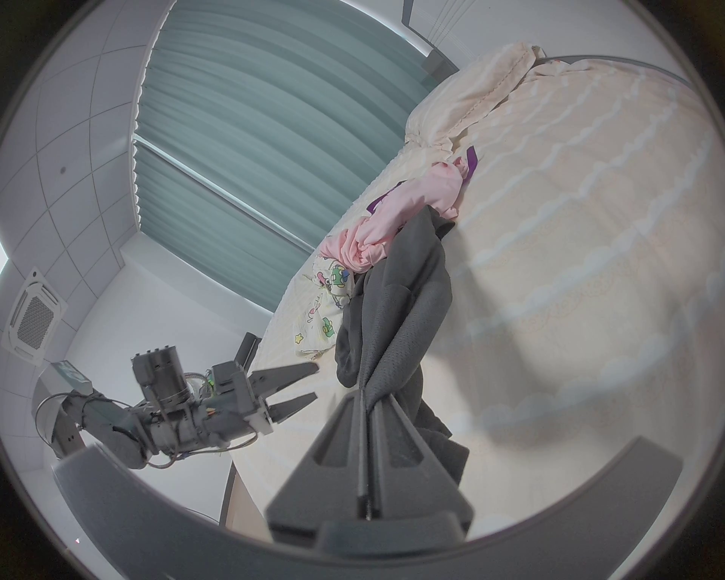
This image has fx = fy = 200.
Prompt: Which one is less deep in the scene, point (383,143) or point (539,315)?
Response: It's point (539,315).

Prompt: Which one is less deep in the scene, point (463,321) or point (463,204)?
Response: It's point (463,321).

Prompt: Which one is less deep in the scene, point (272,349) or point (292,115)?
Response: It's point (272,349).

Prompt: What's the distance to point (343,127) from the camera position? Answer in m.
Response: About 1.104 meters.

